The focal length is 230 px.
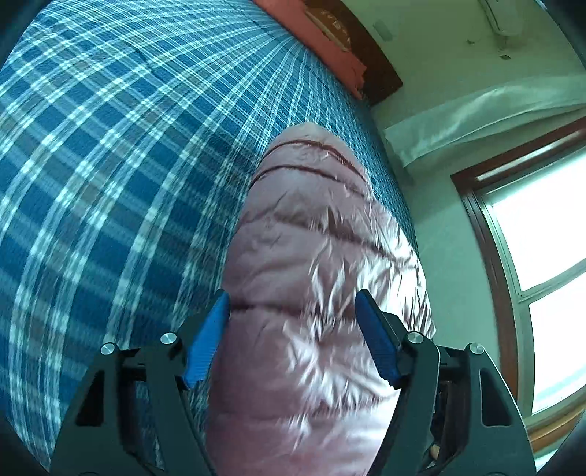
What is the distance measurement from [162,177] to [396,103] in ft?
5.94

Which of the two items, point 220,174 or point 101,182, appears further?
point 220,174

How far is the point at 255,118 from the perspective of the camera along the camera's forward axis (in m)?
0.33

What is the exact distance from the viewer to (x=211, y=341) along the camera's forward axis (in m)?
0.09

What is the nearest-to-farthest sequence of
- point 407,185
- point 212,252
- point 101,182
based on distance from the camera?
1. point 101,182
2. point 212,252
3. point 407,185

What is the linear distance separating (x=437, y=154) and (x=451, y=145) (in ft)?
0.29

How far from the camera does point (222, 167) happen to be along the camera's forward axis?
9.92 inches

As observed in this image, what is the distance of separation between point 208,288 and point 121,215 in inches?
4.11

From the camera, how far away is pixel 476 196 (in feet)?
2.48

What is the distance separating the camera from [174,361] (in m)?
0.06

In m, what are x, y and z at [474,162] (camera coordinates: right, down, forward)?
(0.875, -0.372, 0.781)

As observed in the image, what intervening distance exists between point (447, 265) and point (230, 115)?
90.9 cm

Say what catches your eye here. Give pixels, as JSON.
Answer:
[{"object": "shiny pink quilted puffer jacket", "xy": [311, 256]}, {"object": "red pillow", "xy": [319, 40]}]

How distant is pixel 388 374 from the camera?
0.225 feet

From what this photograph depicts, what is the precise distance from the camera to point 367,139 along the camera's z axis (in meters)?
0.88

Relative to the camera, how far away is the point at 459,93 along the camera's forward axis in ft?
3.27

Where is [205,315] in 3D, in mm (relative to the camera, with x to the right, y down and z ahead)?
(-38, 34, 91)

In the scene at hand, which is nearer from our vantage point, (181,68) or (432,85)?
(181,68)
